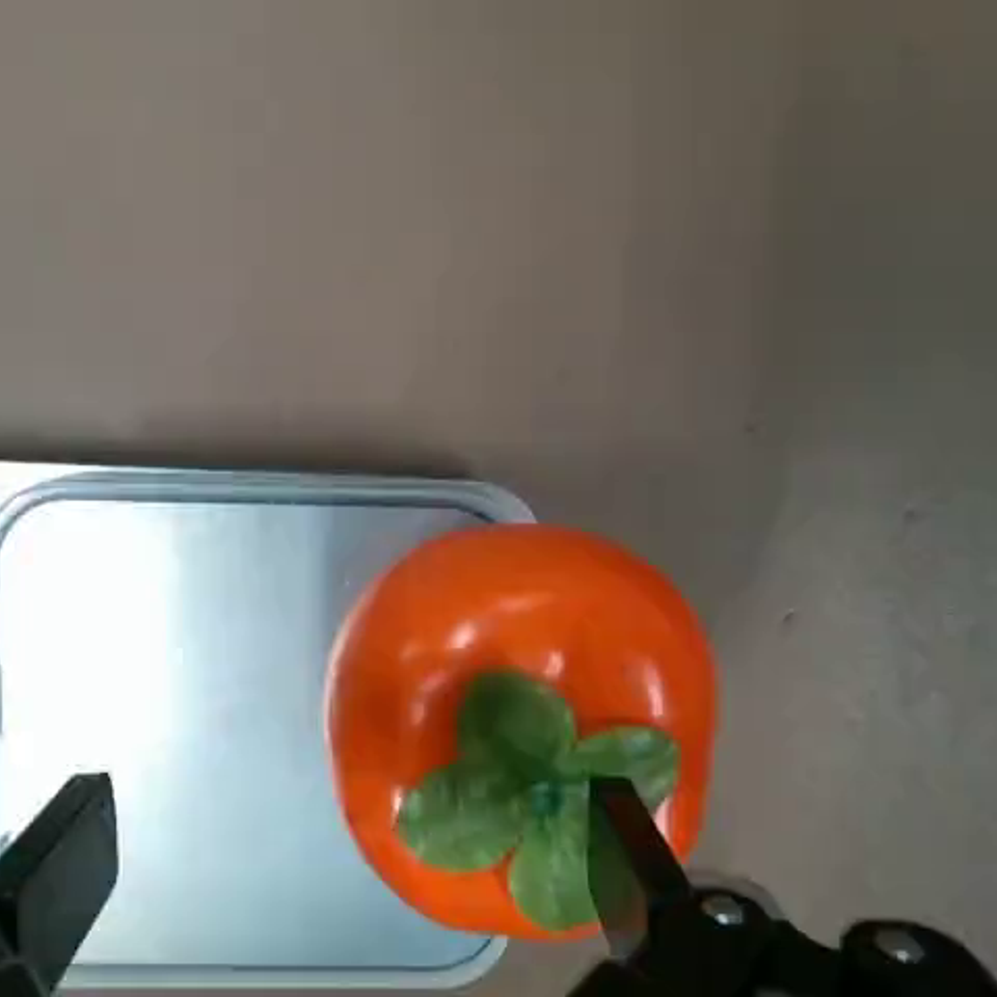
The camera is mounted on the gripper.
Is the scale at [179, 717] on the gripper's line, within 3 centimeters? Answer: No.
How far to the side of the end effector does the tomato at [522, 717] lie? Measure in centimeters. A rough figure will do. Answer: Right: 3 centimeters.
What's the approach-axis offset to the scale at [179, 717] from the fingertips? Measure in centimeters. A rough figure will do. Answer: Approximately 6 centimeters.
